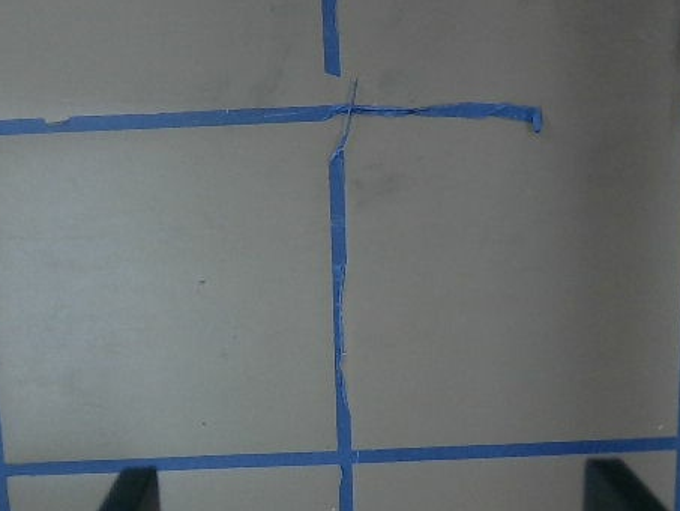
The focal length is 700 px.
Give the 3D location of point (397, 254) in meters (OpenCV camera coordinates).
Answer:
(0.038, -0.001, 0.473)

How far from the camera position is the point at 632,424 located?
50.1 centimetres

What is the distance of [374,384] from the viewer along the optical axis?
19.27 inches

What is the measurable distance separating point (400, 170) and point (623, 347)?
7.80 inches

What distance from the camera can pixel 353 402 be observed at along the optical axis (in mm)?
491

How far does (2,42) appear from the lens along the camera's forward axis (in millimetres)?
438

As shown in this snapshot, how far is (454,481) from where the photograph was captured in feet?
1.656

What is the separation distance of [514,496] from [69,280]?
1.137 ft

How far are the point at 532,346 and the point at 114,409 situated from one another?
0.962 feet

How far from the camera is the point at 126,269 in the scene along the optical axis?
469 millimetres

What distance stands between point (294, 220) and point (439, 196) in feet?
0.320

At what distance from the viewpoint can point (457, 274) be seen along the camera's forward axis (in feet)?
1.564

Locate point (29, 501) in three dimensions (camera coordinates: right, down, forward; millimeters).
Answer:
(-223, 176, 498)

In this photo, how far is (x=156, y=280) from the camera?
1.544ft

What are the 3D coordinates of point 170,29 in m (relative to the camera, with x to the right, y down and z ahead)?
(-0.109, -0.146, 0.440)

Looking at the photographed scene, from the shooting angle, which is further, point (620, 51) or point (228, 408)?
point (228, 408)

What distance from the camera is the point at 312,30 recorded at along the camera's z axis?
44.3cm

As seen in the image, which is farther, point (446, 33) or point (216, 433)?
point (216, 433)

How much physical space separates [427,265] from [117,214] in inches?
8.30

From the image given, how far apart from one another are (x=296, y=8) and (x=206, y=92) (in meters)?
0.079

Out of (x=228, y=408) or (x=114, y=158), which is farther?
(x=228, y=408)
